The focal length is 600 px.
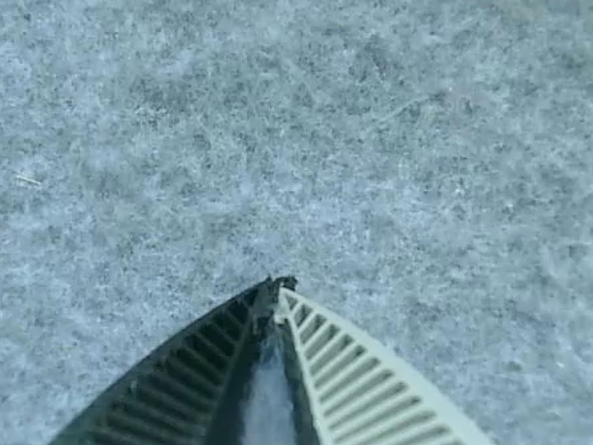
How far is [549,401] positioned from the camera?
12.6 cm

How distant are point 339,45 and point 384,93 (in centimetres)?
1.5

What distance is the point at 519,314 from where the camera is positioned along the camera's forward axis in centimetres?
12.7

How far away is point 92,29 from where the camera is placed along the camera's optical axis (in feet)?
0.456

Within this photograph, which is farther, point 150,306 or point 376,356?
point 150,306

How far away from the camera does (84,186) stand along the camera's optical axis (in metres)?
0.139

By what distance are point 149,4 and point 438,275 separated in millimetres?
89

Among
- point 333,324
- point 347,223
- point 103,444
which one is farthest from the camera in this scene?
point 347,223

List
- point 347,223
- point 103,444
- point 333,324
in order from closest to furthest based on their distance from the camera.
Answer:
point 103,444
point 333,324
point 347,223

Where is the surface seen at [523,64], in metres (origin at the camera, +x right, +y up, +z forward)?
(0.048, 0.034, 0.128)

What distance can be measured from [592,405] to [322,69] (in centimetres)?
9.1

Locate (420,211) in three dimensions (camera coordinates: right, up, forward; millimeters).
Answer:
(27, 2, 130)

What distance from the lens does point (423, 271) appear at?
0.130 m

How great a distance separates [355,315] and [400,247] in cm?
1.8

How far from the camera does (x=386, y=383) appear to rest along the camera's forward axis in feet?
0.313

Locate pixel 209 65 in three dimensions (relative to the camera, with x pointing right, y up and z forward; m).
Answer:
(-0.020, 0.036, 0.136)

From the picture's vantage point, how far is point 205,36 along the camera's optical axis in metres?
0.136

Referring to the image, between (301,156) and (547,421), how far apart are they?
7.6 centimetres

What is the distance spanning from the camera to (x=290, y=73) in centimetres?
13.4

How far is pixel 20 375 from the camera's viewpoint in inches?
5.52

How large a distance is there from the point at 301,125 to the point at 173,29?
0.037 meters

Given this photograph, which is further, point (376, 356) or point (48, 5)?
point (48, 5)

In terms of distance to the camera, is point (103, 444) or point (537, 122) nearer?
point (103, 444)
